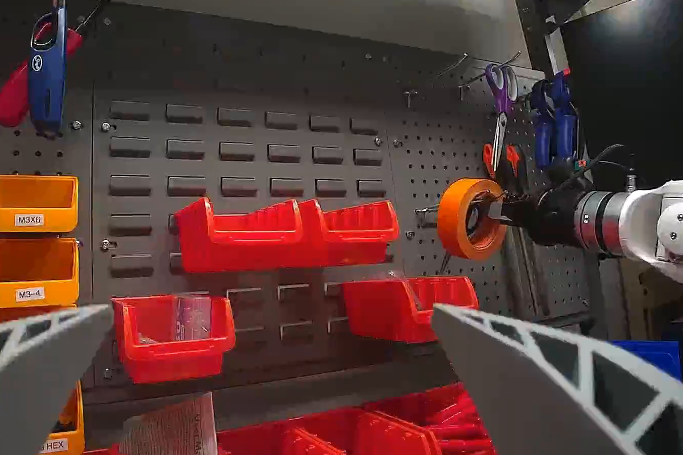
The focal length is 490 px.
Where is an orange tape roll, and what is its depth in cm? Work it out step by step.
Position in the image: (467, 234)
Opposite edges: (471, 178), (471, 259)
Size in pixels = 259 - 178 = 81 px
Actual size ≈ 11.4 cm
Distance = focal length · actual size / size in pixels = 490 · 11.4 / 81 = 69.0 cm
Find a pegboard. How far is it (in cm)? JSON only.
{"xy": [187, 105], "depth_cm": 68.1}
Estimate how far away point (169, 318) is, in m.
0.572
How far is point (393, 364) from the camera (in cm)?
72.2
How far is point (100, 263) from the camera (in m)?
0.591
